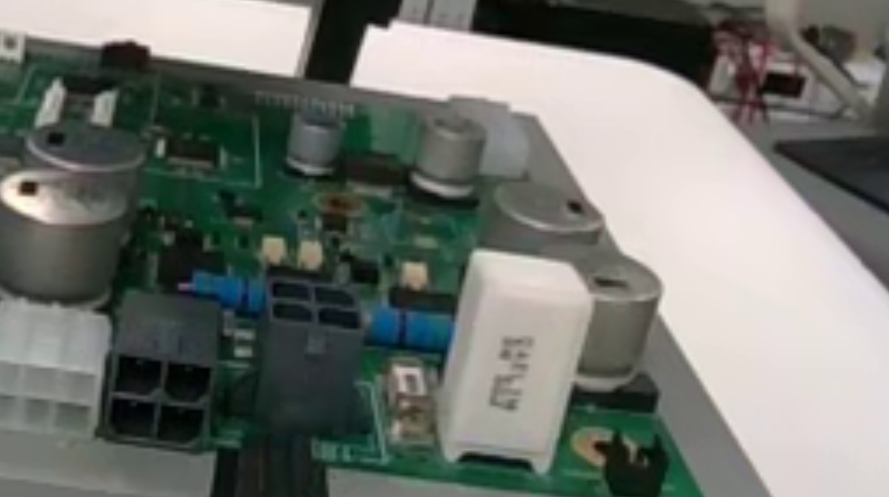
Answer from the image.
### will need to grip the black socket at pixel (x=152, y=379), how wide is it
Answer in millimetres.
13 mm

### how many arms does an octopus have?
eight

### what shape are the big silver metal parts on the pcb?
They are cylinders.

### For the log: distance between the black socket at pixel (x=152, y=379) and the board at pixel (x=92, y=211)? Answer in millimetres.
31 mm

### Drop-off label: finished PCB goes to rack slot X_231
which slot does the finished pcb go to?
rack slot X_231

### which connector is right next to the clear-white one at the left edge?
the black one with square openings

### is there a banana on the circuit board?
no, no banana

### What's the overall length of the black socket at pixel (x=152, y=379)? Answer in millimetres.
19 mm

